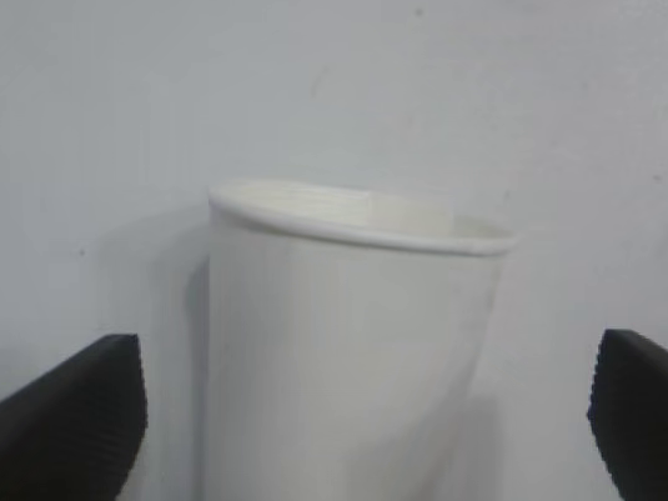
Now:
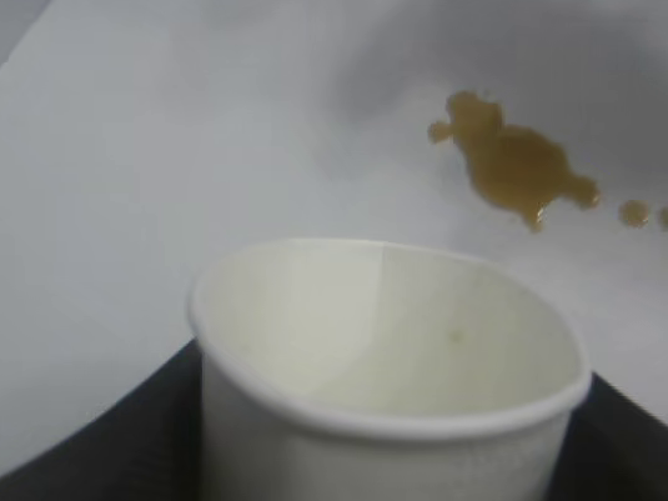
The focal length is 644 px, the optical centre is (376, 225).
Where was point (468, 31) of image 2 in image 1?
out of view
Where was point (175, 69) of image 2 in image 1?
out of view
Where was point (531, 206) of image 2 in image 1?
out of view
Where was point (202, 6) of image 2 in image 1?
out of view
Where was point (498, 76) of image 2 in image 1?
out of view
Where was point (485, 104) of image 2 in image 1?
out of view
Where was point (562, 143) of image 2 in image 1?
out of view
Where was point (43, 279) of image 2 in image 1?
out of view
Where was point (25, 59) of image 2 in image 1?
out of view
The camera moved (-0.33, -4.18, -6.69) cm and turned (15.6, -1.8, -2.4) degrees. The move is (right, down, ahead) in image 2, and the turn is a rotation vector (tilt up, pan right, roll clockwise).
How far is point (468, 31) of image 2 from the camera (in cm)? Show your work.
In image 1: out of view, so can't triangulate
Depth by eye ≈ 26.6 cm
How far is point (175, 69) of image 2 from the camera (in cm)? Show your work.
In image 1: out of view, so can't triangulate
Depth by eye ≈ 28.0 cm
